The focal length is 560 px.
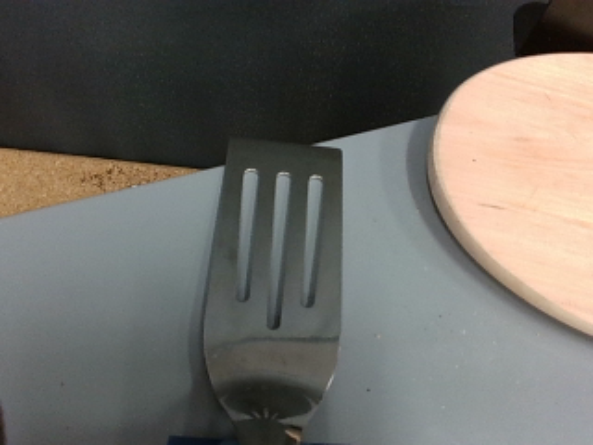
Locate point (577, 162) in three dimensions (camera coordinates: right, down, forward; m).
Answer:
(0.096, -0.021, 0.201)

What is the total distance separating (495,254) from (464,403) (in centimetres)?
4.7

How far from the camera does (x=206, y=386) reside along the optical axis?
0.169m

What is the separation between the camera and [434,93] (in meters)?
0.400

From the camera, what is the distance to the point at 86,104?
0.419 meters

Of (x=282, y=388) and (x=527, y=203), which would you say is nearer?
(x=282, y=388)

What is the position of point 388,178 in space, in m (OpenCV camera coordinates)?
(0.030, -0.016, 0.206)

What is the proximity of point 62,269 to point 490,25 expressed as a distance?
285 mm

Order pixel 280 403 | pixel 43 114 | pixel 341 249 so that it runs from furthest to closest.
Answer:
pixel 43 114
pixel 341 249
pixel 280 403

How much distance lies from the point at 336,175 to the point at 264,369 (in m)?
0.074

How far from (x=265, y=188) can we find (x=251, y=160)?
0.040 ft

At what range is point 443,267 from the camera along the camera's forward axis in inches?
7.64

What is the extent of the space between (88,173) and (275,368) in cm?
34.7

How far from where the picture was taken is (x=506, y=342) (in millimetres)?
186

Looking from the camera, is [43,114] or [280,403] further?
[43,114]

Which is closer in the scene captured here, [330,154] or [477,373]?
[477,373]

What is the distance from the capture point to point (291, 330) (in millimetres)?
176

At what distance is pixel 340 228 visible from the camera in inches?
7.60

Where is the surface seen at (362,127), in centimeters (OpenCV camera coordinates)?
(4.3, -7.2, 43.3)

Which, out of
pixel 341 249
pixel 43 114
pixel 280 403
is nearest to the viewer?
pixel 280 403

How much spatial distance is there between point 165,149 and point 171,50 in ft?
0.355

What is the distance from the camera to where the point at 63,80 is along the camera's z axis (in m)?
0.398

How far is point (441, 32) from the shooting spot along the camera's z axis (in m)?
0.351
